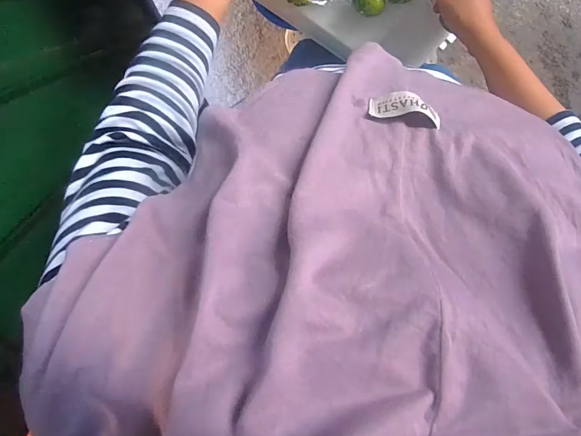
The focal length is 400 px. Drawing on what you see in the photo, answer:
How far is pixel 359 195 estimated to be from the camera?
0.202m

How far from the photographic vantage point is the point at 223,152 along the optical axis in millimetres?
214

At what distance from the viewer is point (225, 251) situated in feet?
0.563

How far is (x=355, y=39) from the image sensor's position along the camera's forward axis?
1.612 feet

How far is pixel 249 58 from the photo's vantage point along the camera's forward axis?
1.270 metres

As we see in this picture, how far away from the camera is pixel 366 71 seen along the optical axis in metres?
0.238

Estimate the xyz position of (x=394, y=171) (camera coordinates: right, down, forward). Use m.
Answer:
(0.057, -0.025, 0.208)

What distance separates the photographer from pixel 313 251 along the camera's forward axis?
16.8 centimetres

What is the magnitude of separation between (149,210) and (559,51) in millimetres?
1532

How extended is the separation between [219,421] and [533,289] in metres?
0.147

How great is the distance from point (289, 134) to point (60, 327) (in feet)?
0.536

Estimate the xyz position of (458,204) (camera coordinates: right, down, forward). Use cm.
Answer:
(8.8, -0.6, 19.3)

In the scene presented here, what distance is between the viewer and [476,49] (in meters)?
0.373

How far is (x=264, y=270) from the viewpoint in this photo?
6.77 inches

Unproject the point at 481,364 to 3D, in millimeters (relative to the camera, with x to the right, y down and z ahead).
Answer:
(75, 62, 138)
